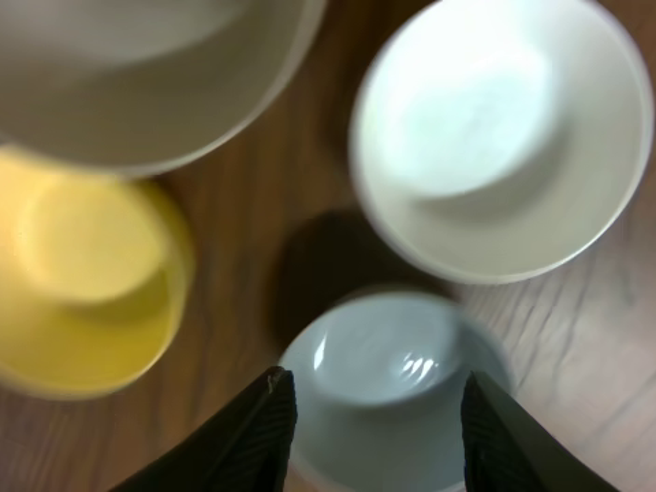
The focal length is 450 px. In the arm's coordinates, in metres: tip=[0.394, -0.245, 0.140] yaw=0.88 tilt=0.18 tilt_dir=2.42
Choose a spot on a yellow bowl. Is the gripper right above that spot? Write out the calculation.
Yellow bowl: pixel (69, 261)
Spot straight below the gripper: (373, 241)
Gap right in the image ≈ -0.168 m
Gap up in the image ≈ -0.012 m
Image right, in the arm's axes = (cos(yaw), sin(yaw)) = (cos(0.88), sin(0.88)) = (0.637, 0.771)
Image up, in the arm's axes = (-sin(yaw), cos(yaw)) = (-0.771, 0.637)
Move = gap right × image right + gap up × image up = -0.168 × (0.637, 0.771) + (-0.012) × (-0.771, 0.637) = (-0.098, -0.137) m
Target = tip + move = (0.394, -0.245) + (-0.098, -0.137) = (0.296, -0.382) m
Distance to move = √((-0.098)² + (-0.137)²) = 0.168 m
Lined up (within 0.02 m)? 0.168 ≥ 0.02, so no
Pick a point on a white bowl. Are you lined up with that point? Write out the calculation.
White bowl: pixel (503, 127)
Spot straight below the gripper: (373, 241)
Gap right in the image ≈ 0.065 m
Gap up in the image ≈ 0.060 m
Image right, in the arm's axes = (cos(yaw), sin(yaw)) = (cos(0.88), sin(0.88)) = (0.637, 0.771)
Image up, in the arm's axes = (-sin(yaw), cos(yaw)) = (-0.771, 0.637)
Move = gap right × image right + gap up × image up = 0.065 × (0.637, 0.771) + 0.060 × (-0.771, 0.637) = (-0.005, 0.088) m
Target = tip + move = (0.394, -0.245) + (-0.005, 0.088) = (0.389, -0.157) m
Distance to move = √((-0.005)² + 0.088²) = 0.088 m
Lined up (within 0.02 m)? 0.088 ≥ 0.02, so no
